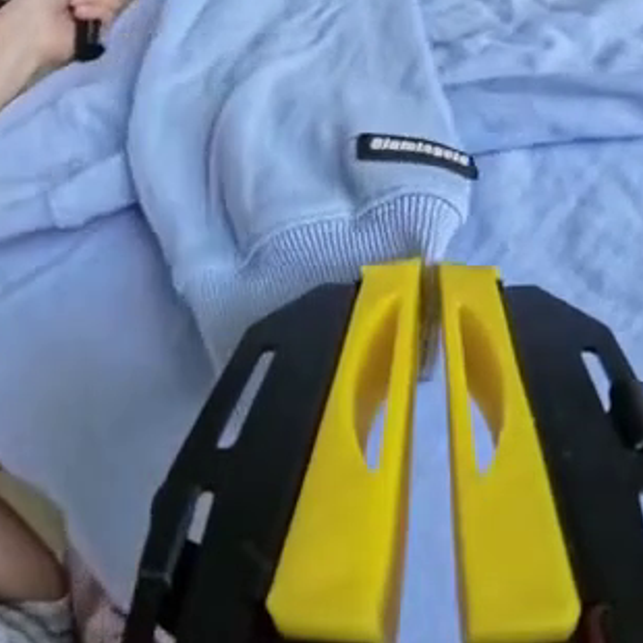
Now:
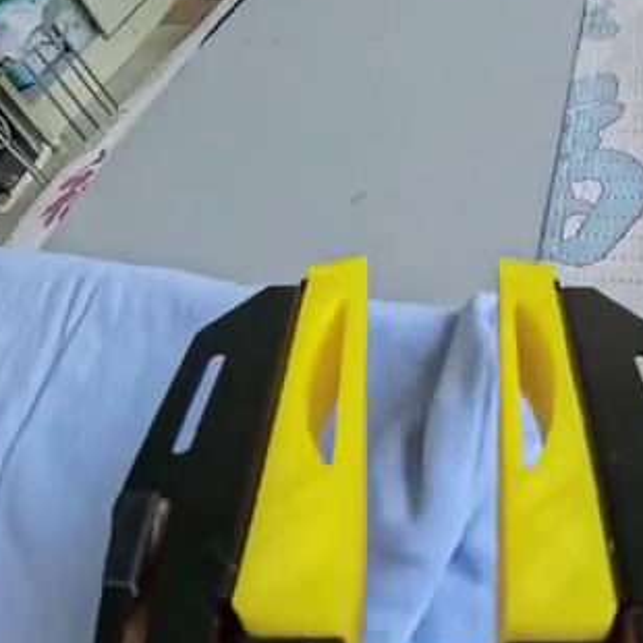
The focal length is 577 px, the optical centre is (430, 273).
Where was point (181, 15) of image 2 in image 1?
out of view
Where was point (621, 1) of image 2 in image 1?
out of view
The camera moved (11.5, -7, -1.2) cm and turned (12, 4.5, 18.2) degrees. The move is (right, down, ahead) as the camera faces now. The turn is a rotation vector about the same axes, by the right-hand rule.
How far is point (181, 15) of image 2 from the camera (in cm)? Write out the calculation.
Match in image 1: out of view, so can't triangulate
Estimated depth ≈ 182.5 cm
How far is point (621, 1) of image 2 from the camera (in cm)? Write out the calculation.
Match in image 1: out of view, so can't triangulate
Estimated depth ≈ 40.9 cm
